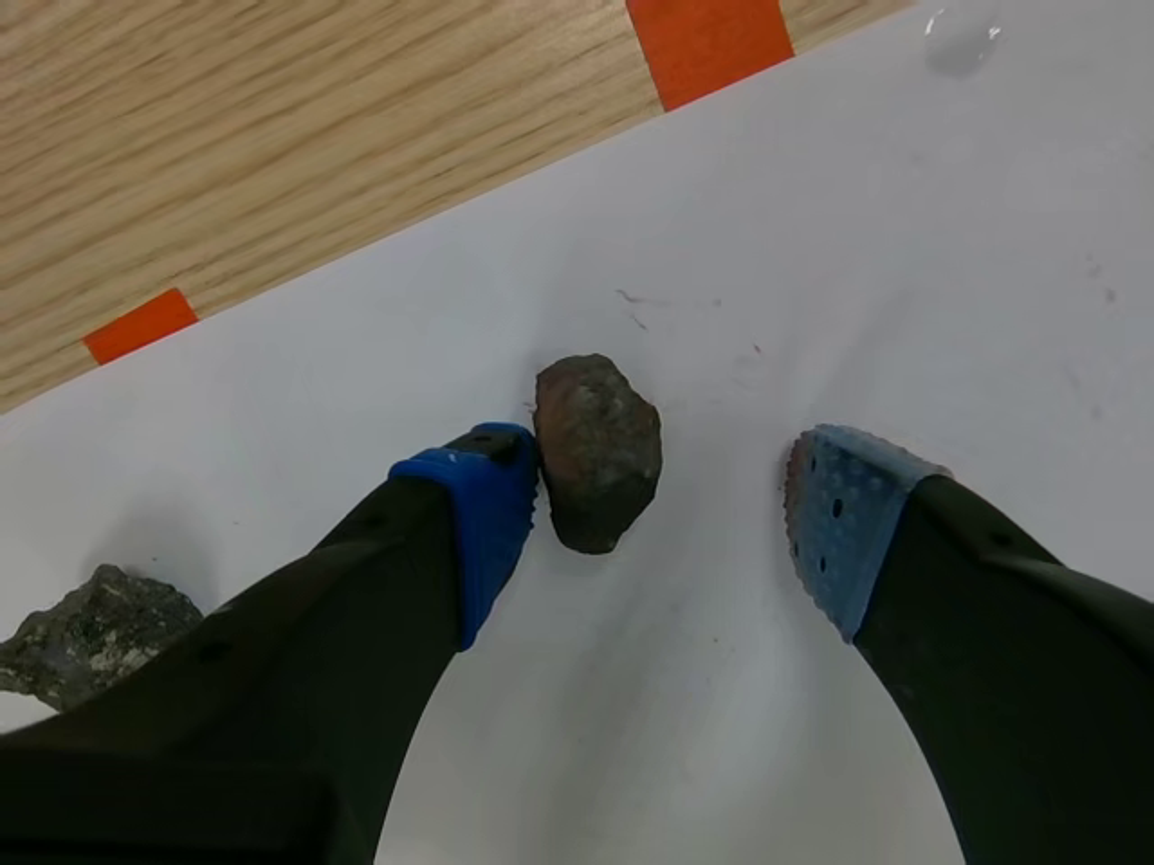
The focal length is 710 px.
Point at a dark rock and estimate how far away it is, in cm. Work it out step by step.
Location: (599, 433)
Edges: (585, 358), (618, 538)
Size in pixels = sqrt((618 - 585)^2 + (538 - 358)^2) = 183 px
Actual size ≈ 2.9 cm
Distance = focal length * actual size / size in pixels = 710 * 2.9 / 183 = 11.3 cm
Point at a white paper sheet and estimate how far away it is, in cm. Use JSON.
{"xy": [884, 244], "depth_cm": 10.8}
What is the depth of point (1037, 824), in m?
0.079
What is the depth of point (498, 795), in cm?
13.6
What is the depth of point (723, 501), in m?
0.119
